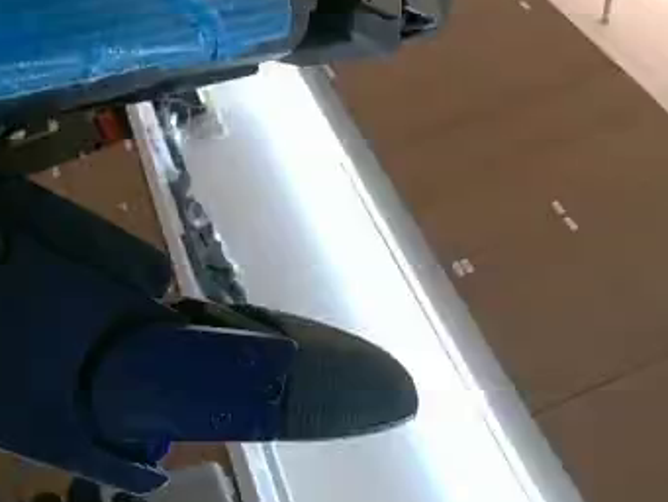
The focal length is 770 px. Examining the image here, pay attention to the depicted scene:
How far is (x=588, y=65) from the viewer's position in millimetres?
2771

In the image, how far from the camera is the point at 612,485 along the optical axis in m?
1.962

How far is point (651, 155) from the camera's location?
2.502 m

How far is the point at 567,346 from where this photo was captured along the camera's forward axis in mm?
2186

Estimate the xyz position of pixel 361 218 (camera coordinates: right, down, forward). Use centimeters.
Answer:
(9.5, -11.7, 273.6)

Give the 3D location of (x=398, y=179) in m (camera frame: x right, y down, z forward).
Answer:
(0.218, -0.245, 2.619)

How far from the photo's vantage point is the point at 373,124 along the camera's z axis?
2775 mm

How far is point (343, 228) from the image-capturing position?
272.5 cm

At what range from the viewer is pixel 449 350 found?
2317 mm

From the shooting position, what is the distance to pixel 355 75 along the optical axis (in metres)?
2.924

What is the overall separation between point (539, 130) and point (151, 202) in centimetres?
132.6

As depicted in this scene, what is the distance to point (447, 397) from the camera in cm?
231.4

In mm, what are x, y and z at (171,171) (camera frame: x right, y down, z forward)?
(-601, -294, 2806)

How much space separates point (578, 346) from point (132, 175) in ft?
4.847

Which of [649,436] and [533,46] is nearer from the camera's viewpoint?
[649,436]

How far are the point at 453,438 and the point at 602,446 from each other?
1.356 ft

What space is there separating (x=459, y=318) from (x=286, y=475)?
681 millimetres

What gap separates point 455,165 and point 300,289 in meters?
0.669

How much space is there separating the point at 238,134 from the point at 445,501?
1.622 meters
